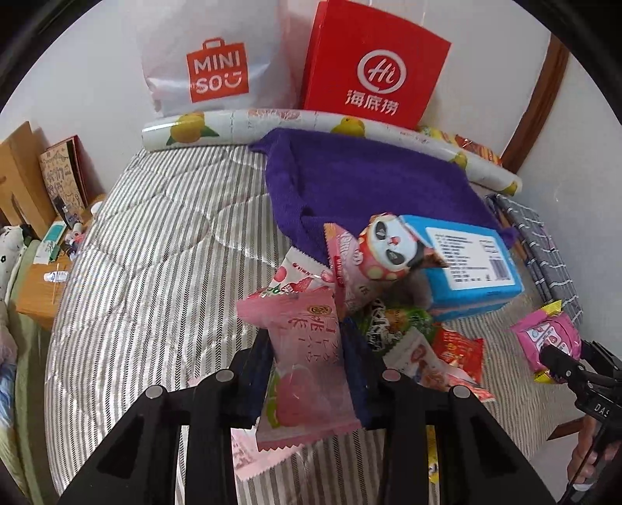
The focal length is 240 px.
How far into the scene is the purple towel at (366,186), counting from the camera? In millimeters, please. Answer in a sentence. Its depth is about 310 mm.
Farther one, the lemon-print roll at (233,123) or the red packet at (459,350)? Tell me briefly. The lemon-print roll, by depth.
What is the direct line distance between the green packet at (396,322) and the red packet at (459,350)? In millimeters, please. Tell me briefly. Close to 77 mm.
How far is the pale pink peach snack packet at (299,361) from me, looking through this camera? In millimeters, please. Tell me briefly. 97 mm or so.
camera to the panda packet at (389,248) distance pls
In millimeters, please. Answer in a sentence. It's about 155 mm away.
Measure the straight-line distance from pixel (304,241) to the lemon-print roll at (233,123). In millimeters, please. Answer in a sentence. I'd say 231 mm.
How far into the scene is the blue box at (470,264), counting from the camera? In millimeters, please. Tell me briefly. Estimated at 180 mm.
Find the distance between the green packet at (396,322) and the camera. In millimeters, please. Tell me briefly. 156 mm or so.
